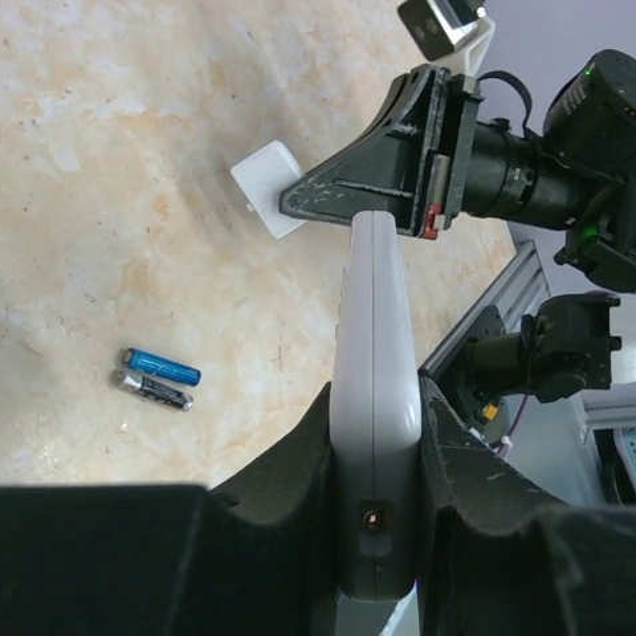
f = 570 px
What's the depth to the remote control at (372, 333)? 11.8 cm
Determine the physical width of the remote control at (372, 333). 1.6 cm
